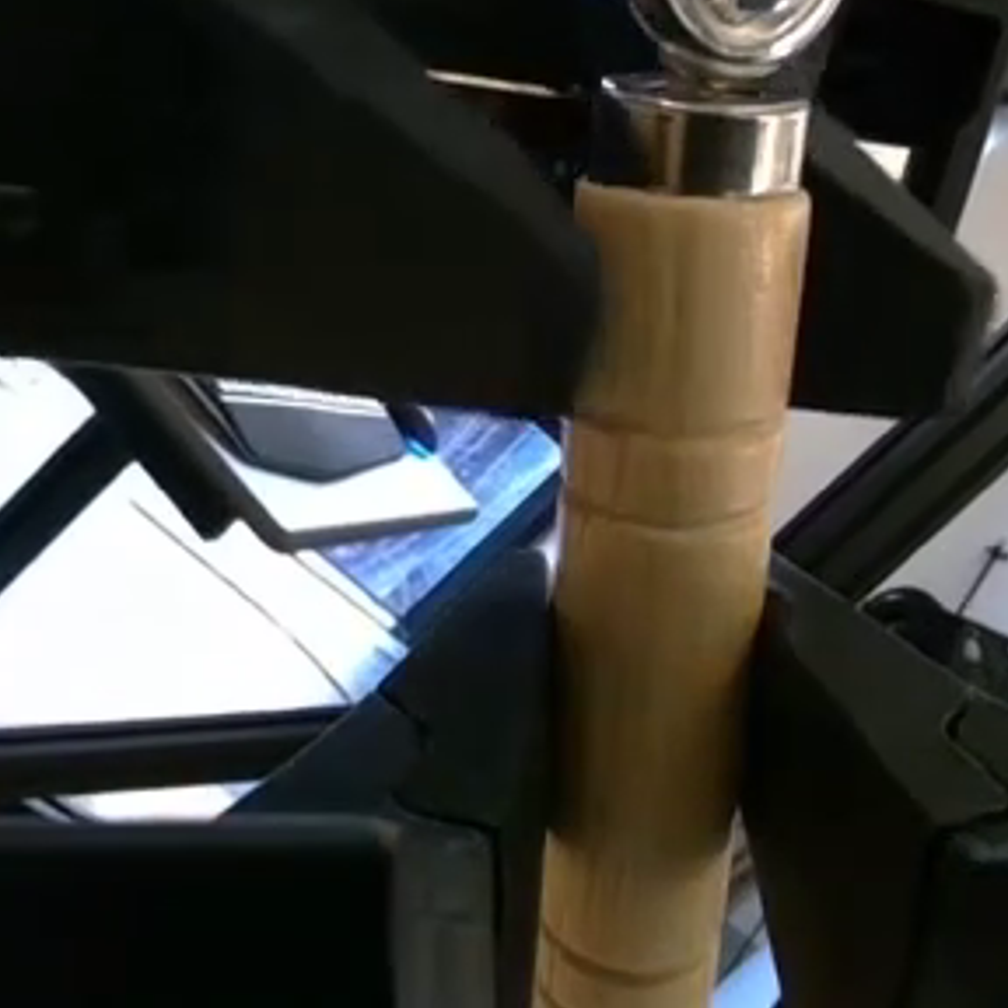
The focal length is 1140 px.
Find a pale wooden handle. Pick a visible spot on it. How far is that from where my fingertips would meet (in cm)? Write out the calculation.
Where the fingertips would meet: at (633, 602), depth ≈ 11.0 cm
Pale wooden handle: at (684, 390), depth ≈ 8.5 cm
Forward = object depth - fingertip depth = 8.5 - 11.0 = -2.5 cm
Right of the fingertips ≈ 0.1 cm
Down from the fingertips ≈ -2.0 cm
Straight-line distance = √(forward² + right² + down²) = √((-2.5)² + 0.1² + (-2.0)²) = 3.2 cm
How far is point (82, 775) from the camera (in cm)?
43.3
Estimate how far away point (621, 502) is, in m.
0.087
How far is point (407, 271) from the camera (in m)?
0.091
